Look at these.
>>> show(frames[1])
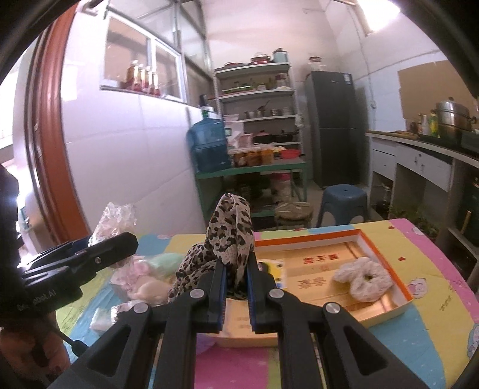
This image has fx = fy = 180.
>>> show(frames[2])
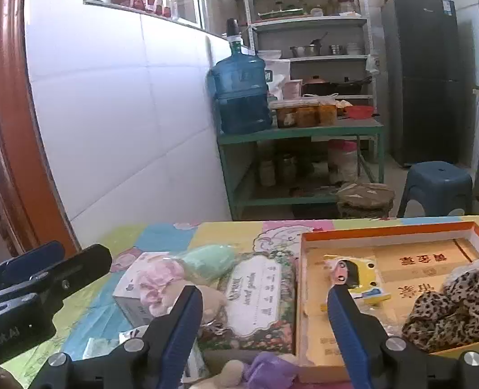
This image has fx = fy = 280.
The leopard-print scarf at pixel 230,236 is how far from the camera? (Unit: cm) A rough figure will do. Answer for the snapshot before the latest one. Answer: 12 cm
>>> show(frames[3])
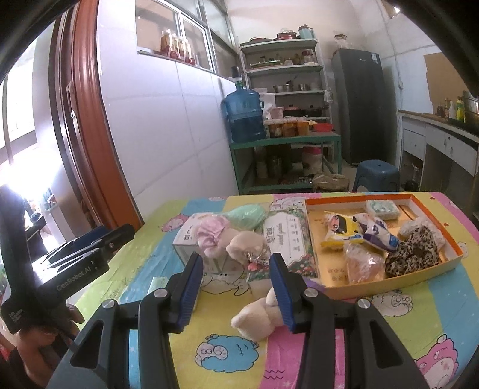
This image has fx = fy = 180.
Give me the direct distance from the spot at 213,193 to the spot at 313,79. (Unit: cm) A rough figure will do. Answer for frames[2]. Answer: 159 cm
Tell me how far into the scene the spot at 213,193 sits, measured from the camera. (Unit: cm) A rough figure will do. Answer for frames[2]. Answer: 131 cm
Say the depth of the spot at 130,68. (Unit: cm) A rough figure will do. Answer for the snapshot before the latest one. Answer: 70 cm
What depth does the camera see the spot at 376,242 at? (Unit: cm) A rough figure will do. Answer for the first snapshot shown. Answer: 34 cm
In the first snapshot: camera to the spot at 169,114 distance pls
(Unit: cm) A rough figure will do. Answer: 98 cm
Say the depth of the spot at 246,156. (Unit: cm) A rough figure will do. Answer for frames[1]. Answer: 129 cm
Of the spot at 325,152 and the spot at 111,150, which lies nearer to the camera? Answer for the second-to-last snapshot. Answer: the spot at 111,150
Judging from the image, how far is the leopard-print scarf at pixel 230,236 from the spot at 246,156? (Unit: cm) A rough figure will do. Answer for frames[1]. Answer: 124 cm
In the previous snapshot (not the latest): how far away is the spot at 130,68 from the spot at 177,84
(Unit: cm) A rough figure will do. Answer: 29 cm
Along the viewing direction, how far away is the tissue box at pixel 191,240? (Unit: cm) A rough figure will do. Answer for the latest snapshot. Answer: 27 cm
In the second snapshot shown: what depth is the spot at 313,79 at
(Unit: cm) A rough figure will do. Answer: 225 cm
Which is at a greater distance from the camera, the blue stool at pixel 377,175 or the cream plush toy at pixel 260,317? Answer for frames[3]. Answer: the blue stool
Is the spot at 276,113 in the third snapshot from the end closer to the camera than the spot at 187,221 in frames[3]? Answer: no
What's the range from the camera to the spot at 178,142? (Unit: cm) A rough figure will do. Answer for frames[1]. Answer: 111 cm
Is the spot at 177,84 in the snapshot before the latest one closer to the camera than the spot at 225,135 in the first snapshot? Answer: yes
